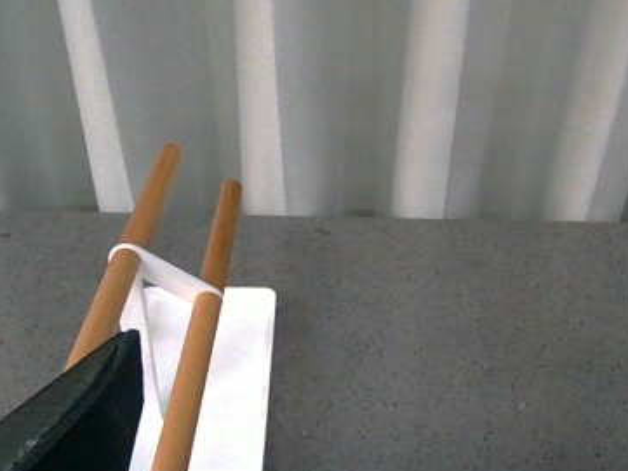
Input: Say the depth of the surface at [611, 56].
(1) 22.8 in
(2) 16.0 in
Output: (1)
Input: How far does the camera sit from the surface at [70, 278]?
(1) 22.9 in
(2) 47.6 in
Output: (1)
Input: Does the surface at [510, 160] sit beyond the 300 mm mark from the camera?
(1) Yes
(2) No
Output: (1)
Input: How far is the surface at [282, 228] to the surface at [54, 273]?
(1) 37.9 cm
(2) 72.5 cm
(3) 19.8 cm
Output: (3)
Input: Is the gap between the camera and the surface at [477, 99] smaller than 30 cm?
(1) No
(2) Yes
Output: (1)
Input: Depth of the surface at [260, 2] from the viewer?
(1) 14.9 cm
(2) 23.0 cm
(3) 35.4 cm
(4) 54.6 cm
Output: (4)
